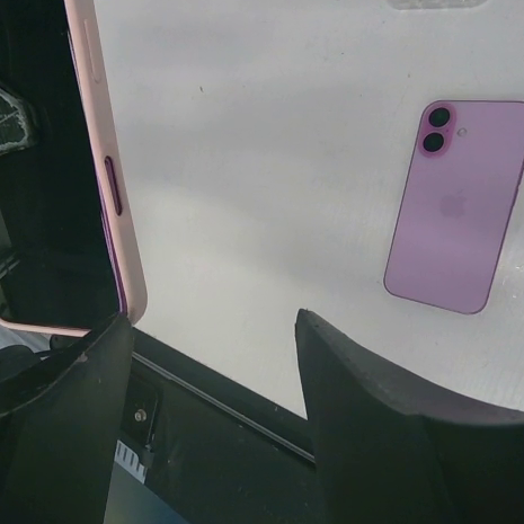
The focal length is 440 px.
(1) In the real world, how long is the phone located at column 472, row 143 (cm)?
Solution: 14.6 cm
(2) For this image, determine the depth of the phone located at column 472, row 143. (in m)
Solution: 0.306 m
